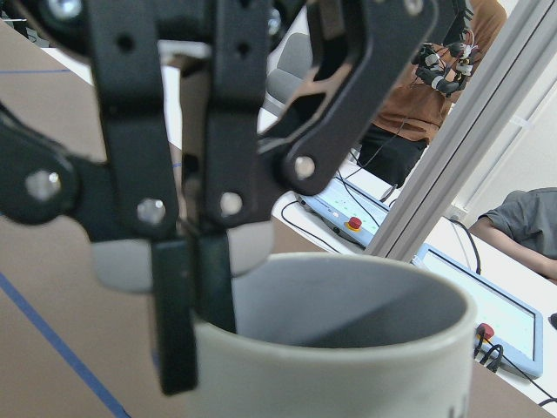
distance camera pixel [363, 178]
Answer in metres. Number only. 1.244
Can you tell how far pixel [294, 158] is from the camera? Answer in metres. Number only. 0.103
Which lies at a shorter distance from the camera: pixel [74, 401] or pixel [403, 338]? pixel [403, 338]
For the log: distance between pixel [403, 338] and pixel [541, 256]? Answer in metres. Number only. 1.341
